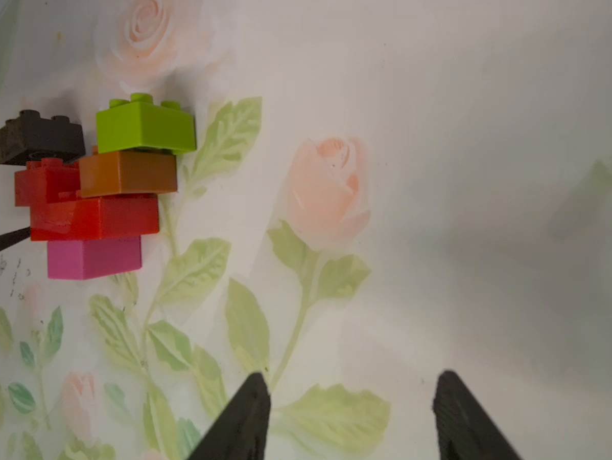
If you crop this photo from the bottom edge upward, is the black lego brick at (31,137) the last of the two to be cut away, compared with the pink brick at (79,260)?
yes
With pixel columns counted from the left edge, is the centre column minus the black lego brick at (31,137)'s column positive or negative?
positive
